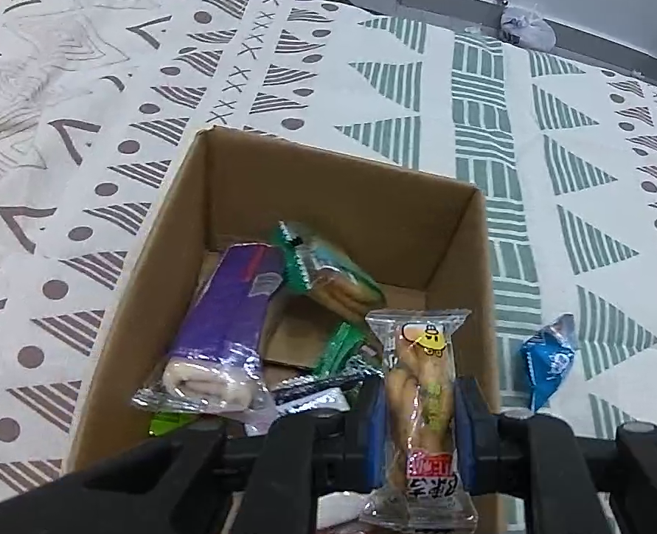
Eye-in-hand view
depth of the point at (393, 27)
Use centimeters. Reply in plain English. Answer: The camera is 54 cm from the point at (393, 27).
I'm trying to figure out if the point at (582, 205) or the point at (333, 327) is closer to the camera. Which? Reply in plain English. Answer: It looks like the point at (333, 327) is nearer.
How far into the scene is the point at (440, 198), counting from the camera? Use centimeters. Reply in plain English. Answer: It's about 29 cm away.
I want to know how far the point at (499, 240) is from the camera. Use centimeters. Reply in plain English. Answer: I'd say 40 cm.
